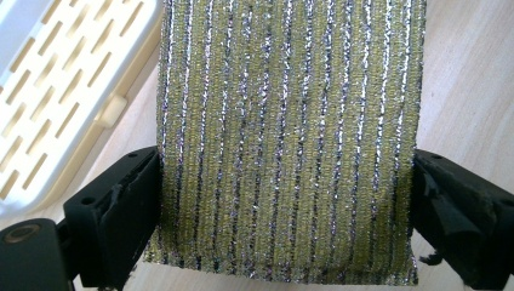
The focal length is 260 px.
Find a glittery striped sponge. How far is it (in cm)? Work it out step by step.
Pixel: (285, 140)
Opposite edges: (158, 135), (414, 143)
Apparent span = √((414 - 158)² + (143 - 135)²) = 256 px
Real span ≈ 7.7 cm
Depth = focal length · real span / apparent span = 260 · 7.7 / 256 = 7.8 cm
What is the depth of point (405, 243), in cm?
7.8
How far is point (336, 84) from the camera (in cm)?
7.7
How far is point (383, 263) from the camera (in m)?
0.08
